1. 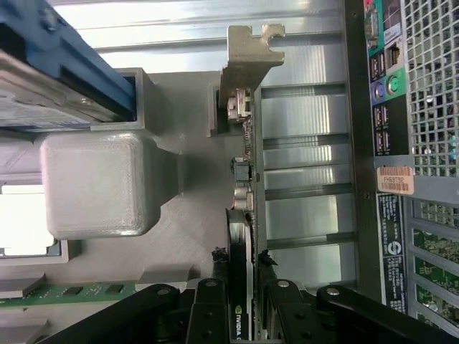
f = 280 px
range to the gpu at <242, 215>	144 millimetres
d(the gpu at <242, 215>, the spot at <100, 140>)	86 millimetres
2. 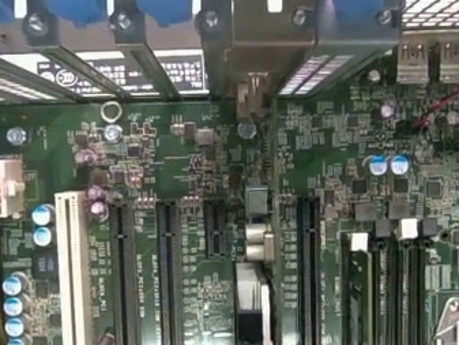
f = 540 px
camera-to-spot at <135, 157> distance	236 millimetres
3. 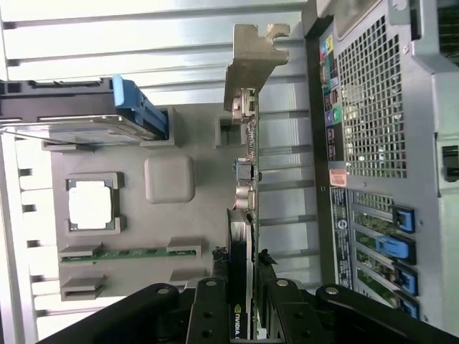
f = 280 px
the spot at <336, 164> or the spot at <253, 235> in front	The spot at <253, 235>
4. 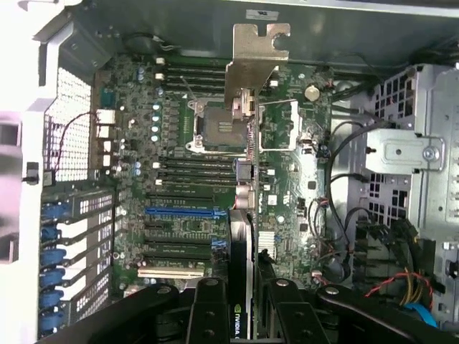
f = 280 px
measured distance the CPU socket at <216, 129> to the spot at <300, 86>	128 millimetres
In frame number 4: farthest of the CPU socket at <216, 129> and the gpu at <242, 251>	The CPU socket
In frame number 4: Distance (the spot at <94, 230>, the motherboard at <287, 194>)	242 millimetres
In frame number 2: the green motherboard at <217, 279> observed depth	237 millimetres
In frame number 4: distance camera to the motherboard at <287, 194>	381 millimetres
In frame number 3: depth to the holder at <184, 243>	302 millimetres
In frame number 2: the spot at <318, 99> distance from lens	237 millimetres
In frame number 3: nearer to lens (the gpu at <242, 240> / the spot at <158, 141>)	The gpu at <242, 240>
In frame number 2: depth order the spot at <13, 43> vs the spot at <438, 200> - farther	The spot at <438, 200>
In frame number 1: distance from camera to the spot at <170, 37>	218 millimetres
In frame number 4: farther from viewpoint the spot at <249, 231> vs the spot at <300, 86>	The spot at <300, 86>
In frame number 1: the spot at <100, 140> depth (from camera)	75 millimetres
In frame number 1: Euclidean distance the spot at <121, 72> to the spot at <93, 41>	72 millimetres
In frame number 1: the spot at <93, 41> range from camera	216 millimetres
